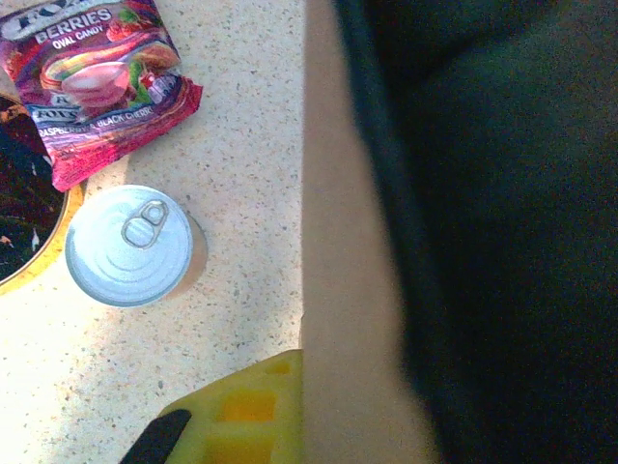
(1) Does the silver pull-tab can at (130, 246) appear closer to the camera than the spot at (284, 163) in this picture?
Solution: yes
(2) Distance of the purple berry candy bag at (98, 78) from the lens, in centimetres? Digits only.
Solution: 26.8
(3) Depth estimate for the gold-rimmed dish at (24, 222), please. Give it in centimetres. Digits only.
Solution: 25.8
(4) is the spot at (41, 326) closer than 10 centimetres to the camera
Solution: no
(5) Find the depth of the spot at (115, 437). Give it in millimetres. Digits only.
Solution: 265
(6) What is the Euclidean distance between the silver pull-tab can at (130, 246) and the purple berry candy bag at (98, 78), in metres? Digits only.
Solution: 0.133
